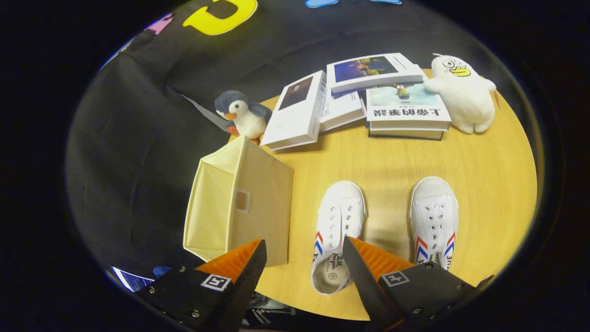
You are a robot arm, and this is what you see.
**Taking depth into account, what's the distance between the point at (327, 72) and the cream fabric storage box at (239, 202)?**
My estimate is 42.2 cm.

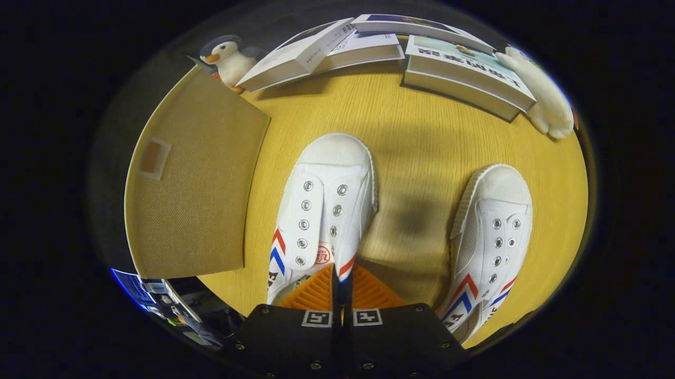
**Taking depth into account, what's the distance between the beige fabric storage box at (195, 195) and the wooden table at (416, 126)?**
My estimate is 25.6 cm.

